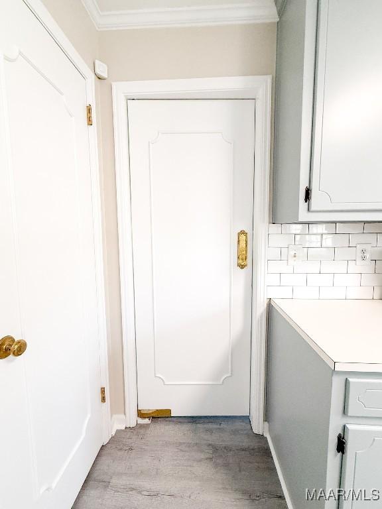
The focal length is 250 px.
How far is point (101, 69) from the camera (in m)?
1.317
